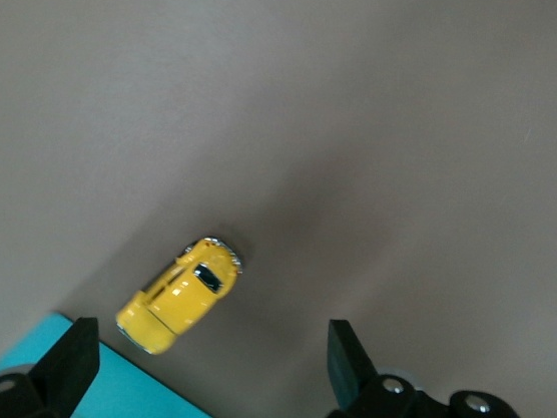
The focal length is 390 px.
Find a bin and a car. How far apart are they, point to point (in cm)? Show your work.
Bin: pixel (116, 383), depth: about 27.9 cm
Car: pixel (178, 295), depth: about 26.7 cm
Gap in the image plane: about 8.3 cm
Depth gap = 27.9 - 26.7 = 1.2 cm
Straight-line distance = sqrt(gap in the image plane^2 + depth gap^2) = sqrt(8.3^2 + 1.2^2) = 8.4 cm
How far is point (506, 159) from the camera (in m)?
0.308
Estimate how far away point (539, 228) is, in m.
0.319
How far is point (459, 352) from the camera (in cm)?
33.0
